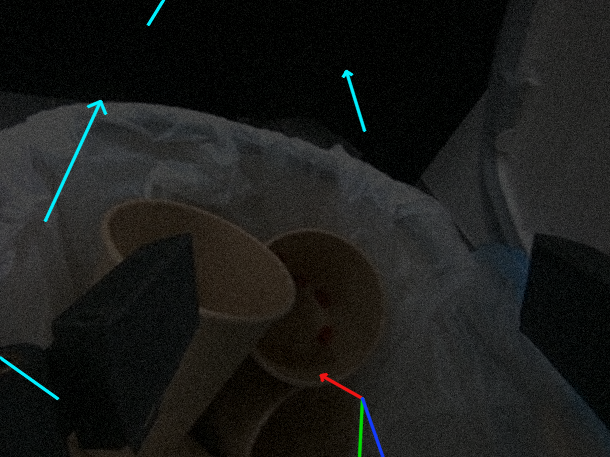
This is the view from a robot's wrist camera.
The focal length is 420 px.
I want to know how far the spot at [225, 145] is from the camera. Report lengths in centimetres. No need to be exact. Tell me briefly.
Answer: 20 centimeters, roughly.
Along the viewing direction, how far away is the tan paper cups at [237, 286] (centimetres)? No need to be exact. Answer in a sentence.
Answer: It's about 19 centimeters away.
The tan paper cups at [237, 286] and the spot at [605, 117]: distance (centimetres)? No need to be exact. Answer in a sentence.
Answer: My estimate is 16 centimeters.
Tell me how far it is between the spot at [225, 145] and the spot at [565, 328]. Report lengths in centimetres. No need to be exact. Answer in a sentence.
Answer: It's about 17 centimeters.
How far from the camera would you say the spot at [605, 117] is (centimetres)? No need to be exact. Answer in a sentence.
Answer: The depth is 14 centimeters.
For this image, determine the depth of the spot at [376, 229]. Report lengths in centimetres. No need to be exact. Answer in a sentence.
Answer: I'd say 22 centimeters.
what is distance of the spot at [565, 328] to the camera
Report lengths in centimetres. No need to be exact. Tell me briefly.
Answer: Close to 8 centimeters.
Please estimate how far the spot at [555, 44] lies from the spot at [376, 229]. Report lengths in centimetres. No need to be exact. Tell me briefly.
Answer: Around 12 centimeters.
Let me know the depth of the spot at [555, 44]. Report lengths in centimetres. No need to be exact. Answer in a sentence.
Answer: It's roughly 16 centimeters from the lens.
